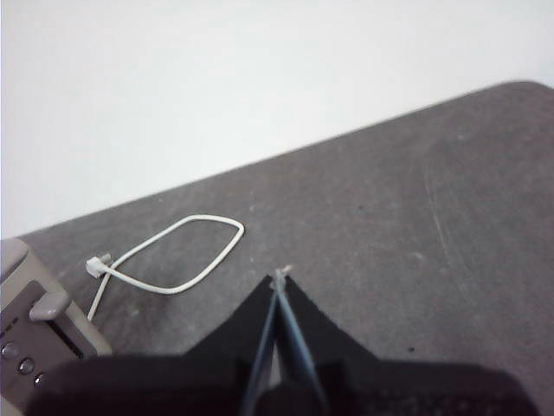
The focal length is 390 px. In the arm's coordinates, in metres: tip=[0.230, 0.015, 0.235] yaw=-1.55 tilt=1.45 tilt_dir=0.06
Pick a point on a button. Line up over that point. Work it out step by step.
Button: pixel (9, 351)
Where the gripper would land: below the image
Offset right in the image ≈ -0.263 m
Offset up in the image ≈ 0.116 m
Image right, in the arm's axes = (cos(yaw), sin(yaw)) = (cos(-1.55), sin(-1.55)) = (0.021, -1.000)
Image up, in the arm's axes = (-sin(yaw), cos(yaw)) = (1.000, 0.021)
Move = offset right * image right + offset up * image up = -0.263 * (0.021, -1.000) + 0.116 * (1.000, 0.021) = (0.110, 0.265) m
New position = tip + move = (0.230, 0.015) + (0.110, 0.265) = (0.340, 0.280) m
Distance to move = sqrt(0.110^2 + 0.265^2) = 0.287 m
Lined up already (within 0.02 m)? 0.287 >= 0.02, so no
